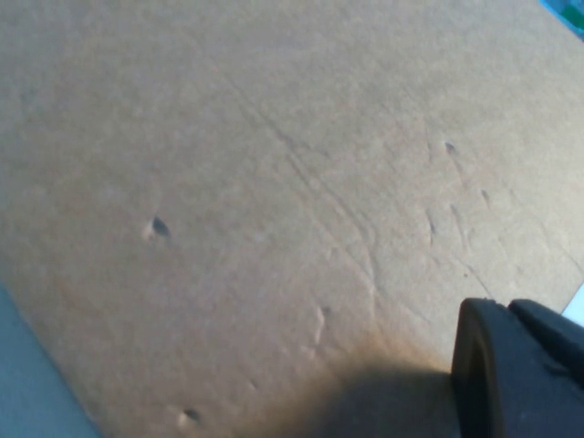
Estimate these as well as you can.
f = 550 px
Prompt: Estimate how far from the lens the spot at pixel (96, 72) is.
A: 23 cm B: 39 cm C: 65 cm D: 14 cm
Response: D

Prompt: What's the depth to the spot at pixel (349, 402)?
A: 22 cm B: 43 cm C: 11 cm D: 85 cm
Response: C

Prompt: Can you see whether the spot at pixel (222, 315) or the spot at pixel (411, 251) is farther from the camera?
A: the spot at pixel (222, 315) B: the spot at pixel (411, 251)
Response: B

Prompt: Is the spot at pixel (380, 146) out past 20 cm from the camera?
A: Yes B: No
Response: B

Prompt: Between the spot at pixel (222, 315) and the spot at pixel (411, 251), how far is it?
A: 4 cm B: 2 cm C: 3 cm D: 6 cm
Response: D

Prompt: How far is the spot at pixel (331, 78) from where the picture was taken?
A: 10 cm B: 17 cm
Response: B

